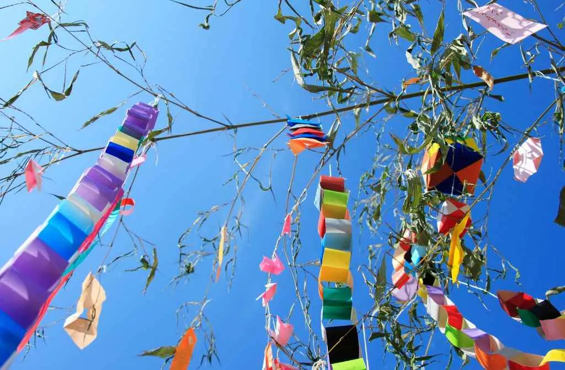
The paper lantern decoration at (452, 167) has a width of 12.6 centimeters.
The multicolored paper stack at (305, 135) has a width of 9.5 centimeters.
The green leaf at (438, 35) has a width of 1.8 centimeters.
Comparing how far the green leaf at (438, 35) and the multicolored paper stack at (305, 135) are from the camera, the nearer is the green leaf.
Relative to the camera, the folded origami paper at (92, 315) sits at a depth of 139.1 centimeters.
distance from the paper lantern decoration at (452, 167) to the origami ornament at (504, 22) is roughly 39.2 centimeters
